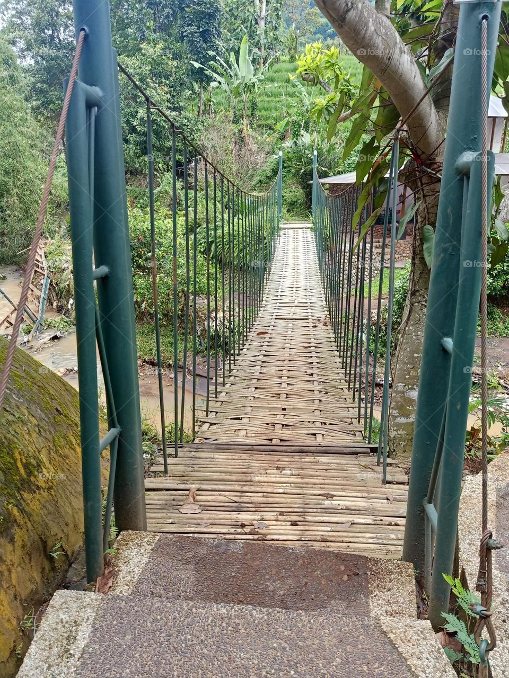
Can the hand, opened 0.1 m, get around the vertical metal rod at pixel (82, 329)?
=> yes
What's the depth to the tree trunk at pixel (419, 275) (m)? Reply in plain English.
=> 4.65 m, roughly.
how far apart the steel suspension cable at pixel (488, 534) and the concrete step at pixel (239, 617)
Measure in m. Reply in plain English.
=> Roughly 0.78 m.
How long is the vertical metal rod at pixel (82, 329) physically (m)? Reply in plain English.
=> I'd guess 1.53 m.
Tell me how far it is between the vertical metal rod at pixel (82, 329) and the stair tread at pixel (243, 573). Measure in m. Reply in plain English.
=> I get 1.02 m.
